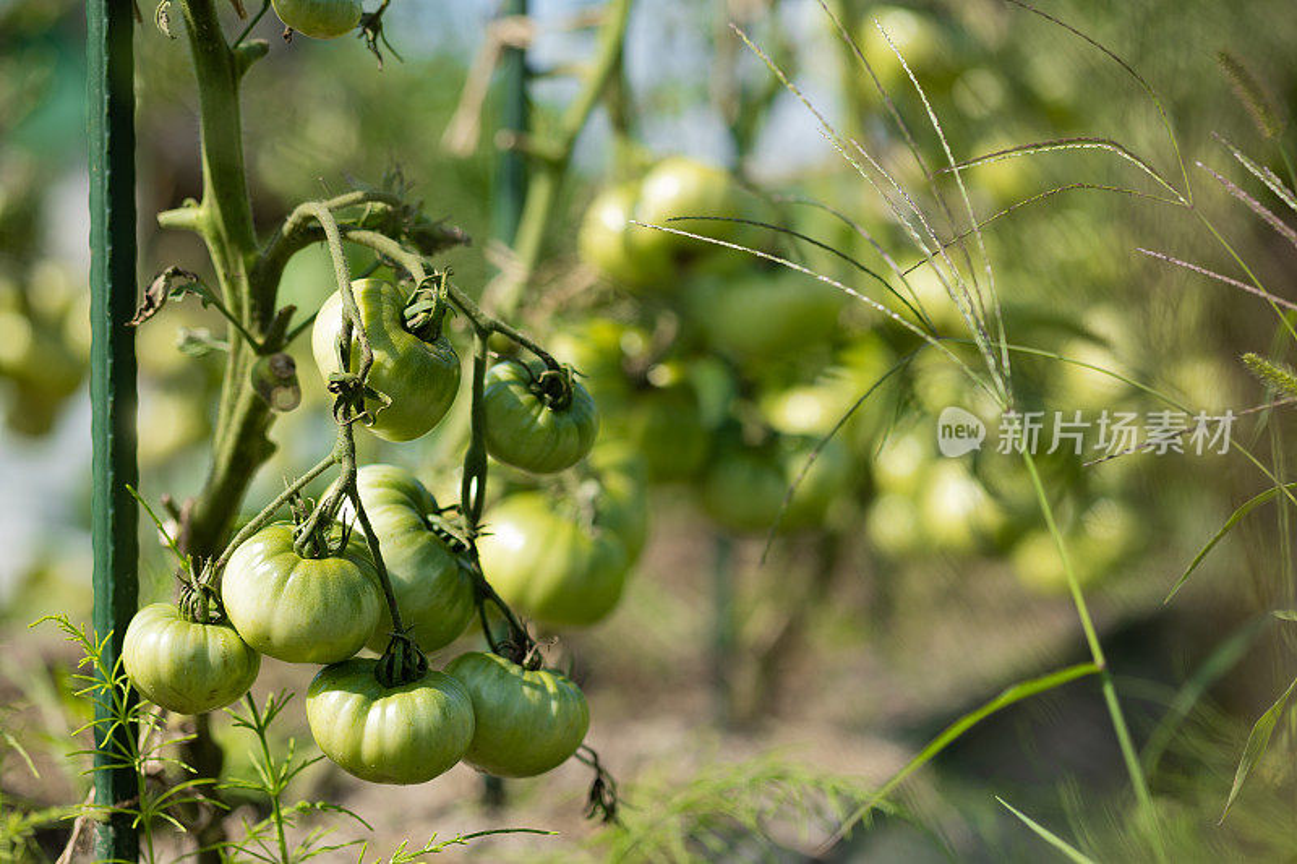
1. Estimate the physical length of the green tomato at (x=415, y=560) from the picture. A rough figure will do. Say it as you would aloud.
Seventy-four millimetres
2. To pick up the cluster of green tomatoes at (x=425, y=576), how wide is it across? A rough figure will do. Say it as you would aloud.
One hundred eighty-four millimetres
3. Before I do anything, I need to know how wide the thin green grass stalk at (x=1100, y=660) is. A rough figure will do. Say it as you would aloud.
Three millimetres
